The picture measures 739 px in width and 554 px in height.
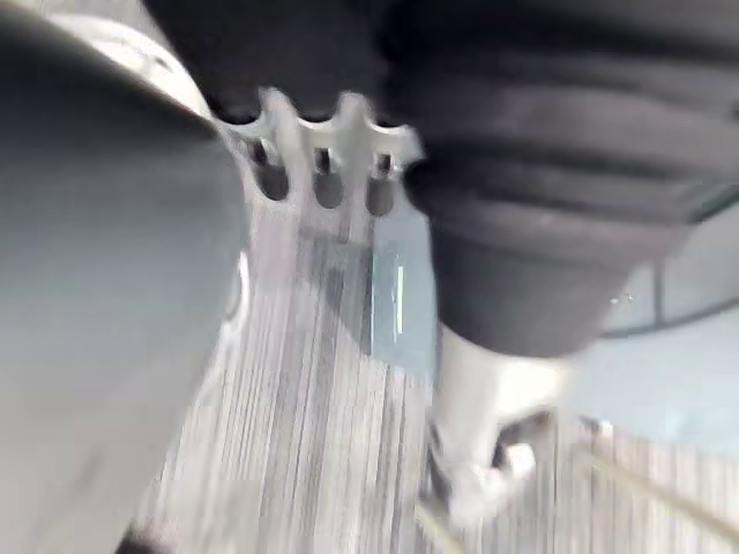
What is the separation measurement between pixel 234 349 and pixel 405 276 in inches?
11.69

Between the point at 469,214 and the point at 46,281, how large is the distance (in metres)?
0.117

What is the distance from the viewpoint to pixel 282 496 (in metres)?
0.562

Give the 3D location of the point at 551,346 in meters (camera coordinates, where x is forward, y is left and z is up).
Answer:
(0.075, -0.037, -0.013)

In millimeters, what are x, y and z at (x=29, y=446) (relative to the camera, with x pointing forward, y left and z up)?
(73, 73, -33)

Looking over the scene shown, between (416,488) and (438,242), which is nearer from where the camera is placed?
(438,242)

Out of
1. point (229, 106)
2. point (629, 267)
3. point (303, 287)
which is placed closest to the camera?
point (629, 267)

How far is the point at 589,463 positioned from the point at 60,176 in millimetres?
951

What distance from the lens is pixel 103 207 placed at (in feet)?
0.368

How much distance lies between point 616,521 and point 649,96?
3.374 feet

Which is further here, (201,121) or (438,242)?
(201,121)

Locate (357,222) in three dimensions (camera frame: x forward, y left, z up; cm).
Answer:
(65.5, 3.7, 12.4)

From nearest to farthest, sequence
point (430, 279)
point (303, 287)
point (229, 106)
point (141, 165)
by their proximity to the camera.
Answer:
point (229, 106), point (141, 165), point (430, 279), point (303, 287)

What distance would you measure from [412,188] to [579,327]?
44mm

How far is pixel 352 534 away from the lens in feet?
1.938

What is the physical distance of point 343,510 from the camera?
0.590 m

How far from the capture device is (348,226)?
64.8 cm

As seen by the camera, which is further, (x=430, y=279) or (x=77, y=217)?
(x=430, y=279)

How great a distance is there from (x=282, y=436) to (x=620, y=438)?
0.756 meters

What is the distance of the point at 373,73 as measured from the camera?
61mm

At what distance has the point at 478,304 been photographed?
76mm

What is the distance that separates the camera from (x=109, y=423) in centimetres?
9.7

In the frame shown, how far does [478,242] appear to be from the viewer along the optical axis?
0.207 feet
